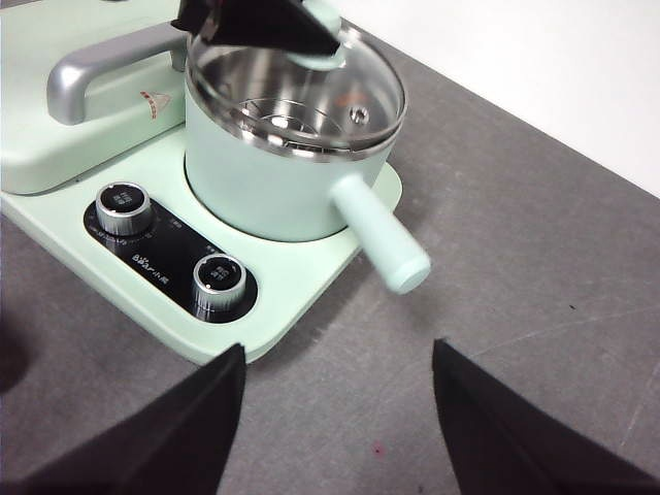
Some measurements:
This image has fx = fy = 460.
Find the real distance, not the image one, between the surface at <521, 457> and the small steamer at <268, 175>. [meters] Answer in JSON.
Answer:
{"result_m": 0.249}
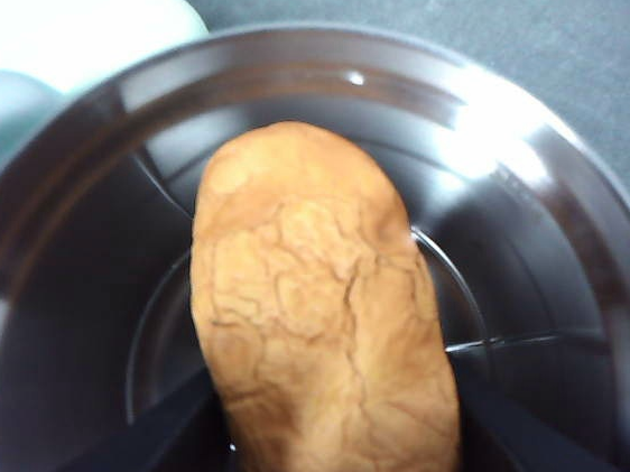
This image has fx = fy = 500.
Find the real distance, not the image one, between the surface at <234, 304> and the orange-brown potato at <313, 325>. [meters] Answer in JSON.
Answer:
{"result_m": 0.017}
